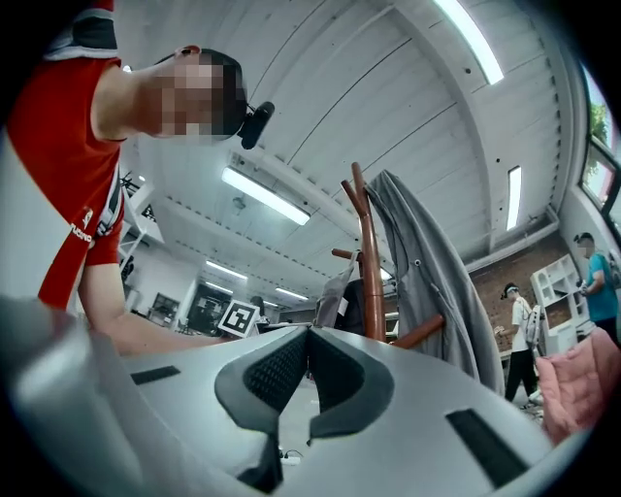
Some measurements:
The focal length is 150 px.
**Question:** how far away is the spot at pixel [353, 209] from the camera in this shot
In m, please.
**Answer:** 1.90 m

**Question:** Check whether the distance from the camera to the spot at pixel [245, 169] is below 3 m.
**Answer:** yes

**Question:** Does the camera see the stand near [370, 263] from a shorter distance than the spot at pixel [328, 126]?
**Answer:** yes

